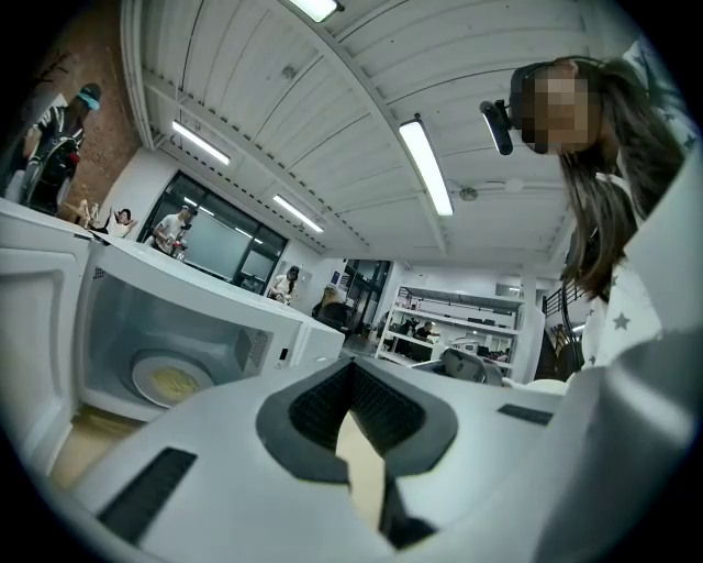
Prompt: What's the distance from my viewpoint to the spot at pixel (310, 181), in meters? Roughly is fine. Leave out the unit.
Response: 2.59

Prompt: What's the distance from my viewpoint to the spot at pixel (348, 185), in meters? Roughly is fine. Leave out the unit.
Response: 2.42

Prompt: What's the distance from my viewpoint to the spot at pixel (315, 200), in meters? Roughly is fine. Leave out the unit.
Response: 3.03

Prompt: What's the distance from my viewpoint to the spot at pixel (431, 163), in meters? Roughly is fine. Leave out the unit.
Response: 1.30

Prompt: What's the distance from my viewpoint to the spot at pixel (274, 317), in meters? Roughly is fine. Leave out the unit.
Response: 0.26

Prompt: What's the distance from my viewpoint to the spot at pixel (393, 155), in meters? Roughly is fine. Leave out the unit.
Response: 1.68

